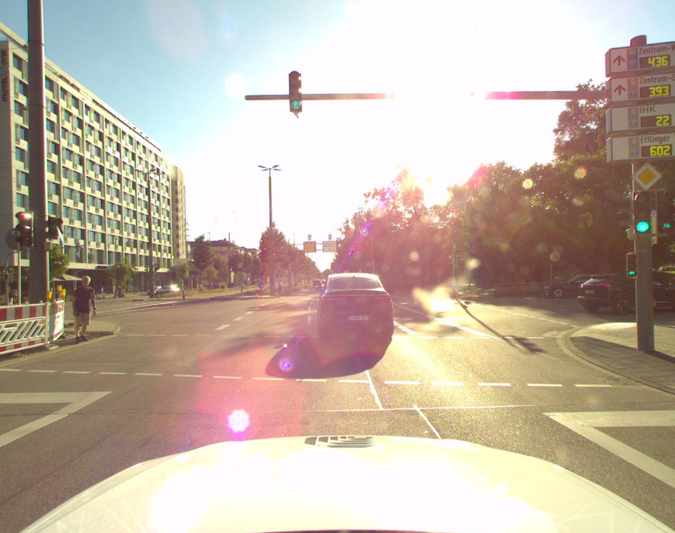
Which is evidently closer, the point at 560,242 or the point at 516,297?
the point at 516,297

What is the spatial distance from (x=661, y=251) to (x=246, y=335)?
48.8 m

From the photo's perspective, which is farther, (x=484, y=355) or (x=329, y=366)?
(x=484, y=355)

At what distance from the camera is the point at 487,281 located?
6586 cm

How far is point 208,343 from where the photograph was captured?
10.2 m

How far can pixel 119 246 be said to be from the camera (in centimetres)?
7467

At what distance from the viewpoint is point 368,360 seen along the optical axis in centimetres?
806

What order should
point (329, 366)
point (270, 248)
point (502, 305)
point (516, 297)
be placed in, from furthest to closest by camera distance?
point (270, 248), point (516, 297), point (502, 305), point (329, 366)

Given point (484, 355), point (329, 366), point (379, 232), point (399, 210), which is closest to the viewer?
point (329, 366)

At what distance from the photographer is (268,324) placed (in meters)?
14.7

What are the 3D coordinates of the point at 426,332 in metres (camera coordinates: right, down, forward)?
(2.55, 1.87, 11.96)

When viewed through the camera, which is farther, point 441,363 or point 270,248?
point 270,248

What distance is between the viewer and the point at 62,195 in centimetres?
5936

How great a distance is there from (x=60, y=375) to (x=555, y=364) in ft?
28.1

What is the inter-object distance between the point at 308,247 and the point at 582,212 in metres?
35.4

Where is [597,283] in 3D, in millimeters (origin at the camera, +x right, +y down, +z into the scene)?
(9942, 640, 16060)

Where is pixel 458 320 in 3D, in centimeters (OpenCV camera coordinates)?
(425, 189, 1473)

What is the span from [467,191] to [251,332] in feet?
179

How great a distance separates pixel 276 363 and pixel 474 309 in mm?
13257

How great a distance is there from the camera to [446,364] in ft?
24.5

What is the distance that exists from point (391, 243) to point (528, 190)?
17.4m

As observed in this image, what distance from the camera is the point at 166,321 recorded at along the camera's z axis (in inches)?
633

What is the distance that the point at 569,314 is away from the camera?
1602 centimetres
